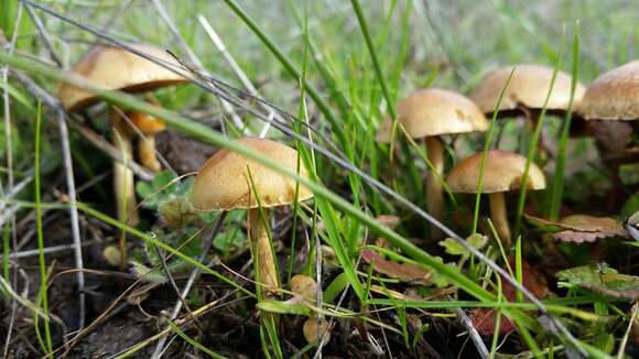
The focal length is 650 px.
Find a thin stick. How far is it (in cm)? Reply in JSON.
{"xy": [73, 214], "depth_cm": 18.6}
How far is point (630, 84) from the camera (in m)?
0.166
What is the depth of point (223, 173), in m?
0.145
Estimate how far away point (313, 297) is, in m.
0.145
